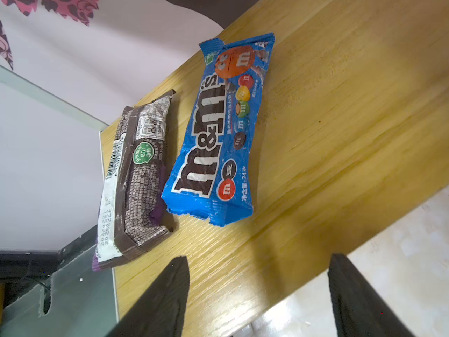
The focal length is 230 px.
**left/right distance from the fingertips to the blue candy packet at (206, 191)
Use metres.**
That's 0.028 metres to the left.

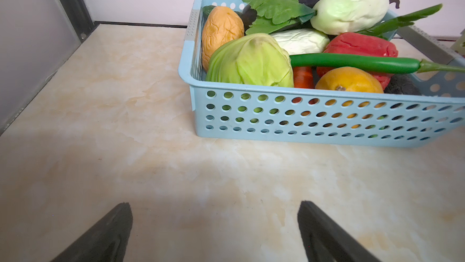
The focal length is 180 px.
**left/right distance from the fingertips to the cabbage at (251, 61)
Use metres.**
That's 0.038 metres to the right.

